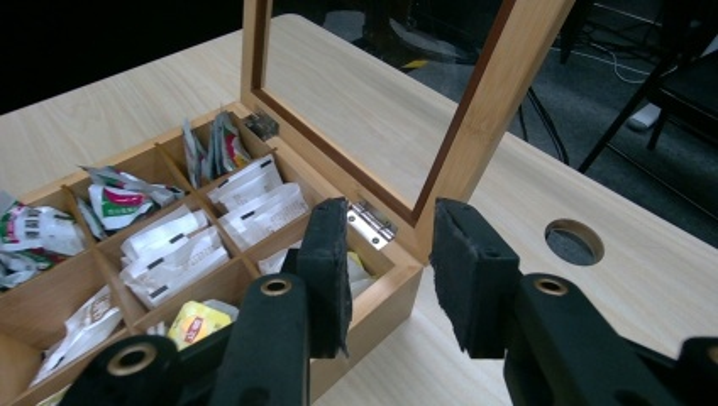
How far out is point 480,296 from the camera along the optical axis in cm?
7.4

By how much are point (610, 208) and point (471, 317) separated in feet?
1.156

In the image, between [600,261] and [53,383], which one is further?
[600,261]

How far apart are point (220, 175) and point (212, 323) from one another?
0.374 ft

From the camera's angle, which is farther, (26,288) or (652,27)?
(652,27)

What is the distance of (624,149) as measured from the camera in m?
1.323

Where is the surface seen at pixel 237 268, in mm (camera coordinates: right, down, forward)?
(-76, 41, 231)

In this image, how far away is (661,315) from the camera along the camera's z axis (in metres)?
0.284

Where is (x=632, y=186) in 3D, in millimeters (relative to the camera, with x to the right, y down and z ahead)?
(903, -51, 1202)

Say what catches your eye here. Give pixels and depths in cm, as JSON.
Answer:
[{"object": "hinge", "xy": [373, 225], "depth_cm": 24.6}]

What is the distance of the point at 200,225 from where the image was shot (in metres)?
0.263

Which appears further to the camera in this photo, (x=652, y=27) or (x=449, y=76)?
(x=652, y=27)

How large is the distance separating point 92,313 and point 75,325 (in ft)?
0.117

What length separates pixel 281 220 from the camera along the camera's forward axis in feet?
0.894

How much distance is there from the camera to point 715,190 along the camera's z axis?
1196mm

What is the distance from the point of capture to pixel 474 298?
74 millimetres

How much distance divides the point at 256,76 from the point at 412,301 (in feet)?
0.731

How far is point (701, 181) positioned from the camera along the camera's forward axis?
48.09 inches
